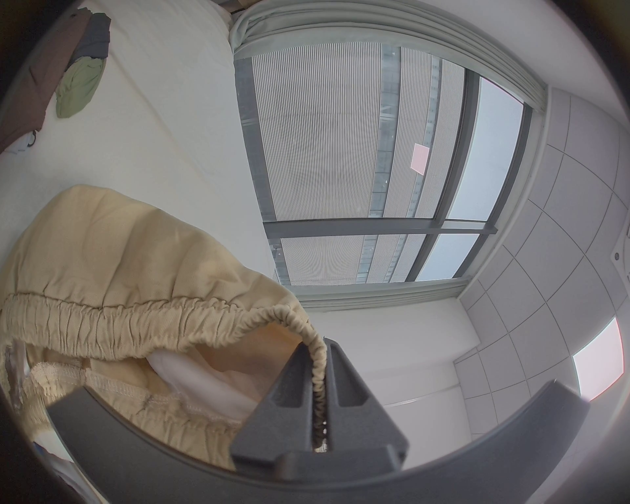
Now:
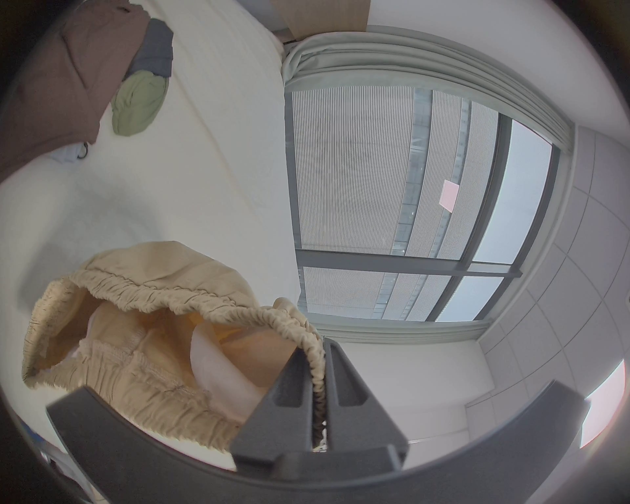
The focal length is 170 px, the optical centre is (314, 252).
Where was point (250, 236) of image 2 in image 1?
[212, 209]
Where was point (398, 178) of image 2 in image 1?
[368, 144]
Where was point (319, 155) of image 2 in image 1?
[284, 126]
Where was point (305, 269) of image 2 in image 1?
[282, 241]
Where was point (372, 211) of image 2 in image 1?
[343, 180]
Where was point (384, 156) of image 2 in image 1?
[351, 122]
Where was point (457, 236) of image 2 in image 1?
[433, 202]
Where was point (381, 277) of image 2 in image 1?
[359, 247]
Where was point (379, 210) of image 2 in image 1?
[350, 178]
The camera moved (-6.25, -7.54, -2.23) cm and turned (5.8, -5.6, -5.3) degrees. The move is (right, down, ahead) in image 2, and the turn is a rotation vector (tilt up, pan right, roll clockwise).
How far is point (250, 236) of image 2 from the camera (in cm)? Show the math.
In image 1: (212, 209)
Lens distortion: too large to triangulate
Depth by eye ≈ 67.1 cm
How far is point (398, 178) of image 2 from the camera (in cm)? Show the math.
In image 1: (368, 144)
Lens distortion: too large to triangulate
Depth by eye ≈ 107.3 cm
